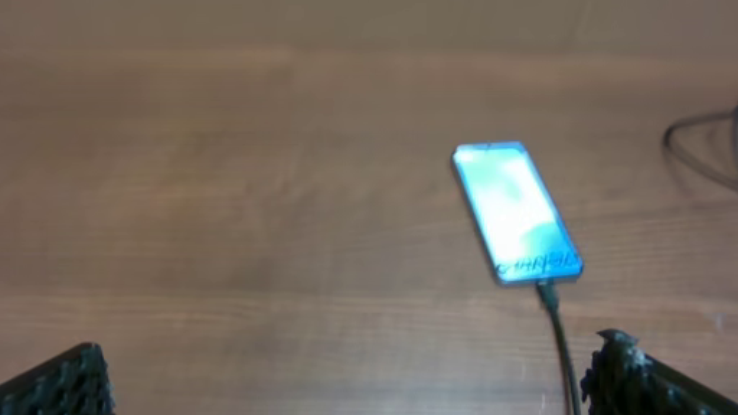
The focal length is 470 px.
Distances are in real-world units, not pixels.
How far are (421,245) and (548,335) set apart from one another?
0.12 meters

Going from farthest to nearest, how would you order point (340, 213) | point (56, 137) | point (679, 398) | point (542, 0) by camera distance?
point (542, 0) > point (56, 137) > point (340, 213) > point (679, 398)

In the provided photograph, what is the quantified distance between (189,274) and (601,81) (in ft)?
1.76

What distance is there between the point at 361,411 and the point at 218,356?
0.367 ft

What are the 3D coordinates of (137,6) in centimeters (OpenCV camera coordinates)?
(-28.5, -24.8, 55.3)

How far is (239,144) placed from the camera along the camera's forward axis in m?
0.49

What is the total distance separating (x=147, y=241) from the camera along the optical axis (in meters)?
0.40

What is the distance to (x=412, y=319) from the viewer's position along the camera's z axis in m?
0.37

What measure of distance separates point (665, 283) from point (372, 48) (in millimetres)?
421

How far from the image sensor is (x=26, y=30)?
0.57 metres

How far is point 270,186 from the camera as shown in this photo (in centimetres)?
45.3

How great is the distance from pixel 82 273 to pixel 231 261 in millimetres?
125

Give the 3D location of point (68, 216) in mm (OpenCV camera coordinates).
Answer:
(-280, 9, 414)

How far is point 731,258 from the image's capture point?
435 millimetres

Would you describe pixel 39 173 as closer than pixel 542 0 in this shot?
Yes

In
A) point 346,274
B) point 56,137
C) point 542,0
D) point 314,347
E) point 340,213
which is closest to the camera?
point 314,347

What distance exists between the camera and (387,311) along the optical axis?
1.232ft

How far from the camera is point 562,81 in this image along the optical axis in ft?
1.97

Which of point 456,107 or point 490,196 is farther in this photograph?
point 456,107

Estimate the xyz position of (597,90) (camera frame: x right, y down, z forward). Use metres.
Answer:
(0.279, -0.144, 0.592)

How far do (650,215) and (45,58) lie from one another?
2.377ft

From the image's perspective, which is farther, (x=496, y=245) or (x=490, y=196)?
(x=490, y=196)

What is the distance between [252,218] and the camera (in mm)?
427
